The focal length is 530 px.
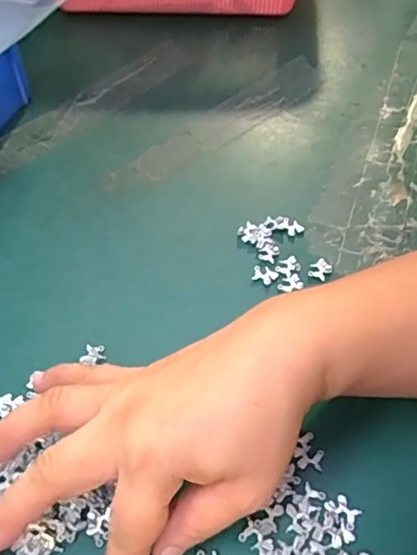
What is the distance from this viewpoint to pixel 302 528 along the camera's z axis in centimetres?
25.5

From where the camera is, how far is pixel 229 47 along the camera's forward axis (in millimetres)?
499

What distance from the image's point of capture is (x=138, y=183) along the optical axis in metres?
0.402

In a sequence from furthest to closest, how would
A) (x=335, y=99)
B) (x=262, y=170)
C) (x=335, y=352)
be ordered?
1. (x=335, y=99)
2. (x=262, y=170)
3. (x=335, y=352)

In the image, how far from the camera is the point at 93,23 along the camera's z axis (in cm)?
52.2

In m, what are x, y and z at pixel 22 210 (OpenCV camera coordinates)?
(-0.135, -0.049, 0.379)

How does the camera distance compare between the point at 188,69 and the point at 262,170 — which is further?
the point at 188,69

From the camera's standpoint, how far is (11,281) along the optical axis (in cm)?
34.1

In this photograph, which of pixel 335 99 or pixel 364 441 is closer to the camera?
pixel 364 441

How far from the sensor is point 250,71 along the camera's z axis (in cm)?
47.4

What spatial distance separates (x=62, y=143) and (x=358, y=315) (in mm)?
292

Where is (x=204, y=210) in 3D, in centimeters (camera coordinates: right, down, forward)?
(-0.3, -4.9, 38.5)

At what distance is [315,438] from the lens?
11.07 inches

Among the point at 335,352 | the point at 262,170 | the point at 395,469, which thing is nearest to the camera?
the point at 335,352

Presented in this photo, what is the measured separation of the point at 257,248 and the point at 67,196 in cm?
14.7

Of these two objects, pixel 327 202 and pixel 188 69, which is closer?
pixel 327 202

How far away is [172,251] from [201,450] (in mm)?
181

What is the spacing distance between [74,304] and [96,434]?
0.420ft

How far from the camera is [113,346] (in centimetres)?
31.7

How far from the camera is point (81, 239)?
0.363 m

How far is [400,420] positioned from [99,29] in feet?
1.460

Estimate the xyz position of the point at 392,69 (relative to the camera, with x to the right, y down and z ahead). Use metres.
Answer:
(0.164, -0.186, 0.477)

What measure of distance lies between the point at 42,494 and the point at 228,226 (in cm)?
21.5
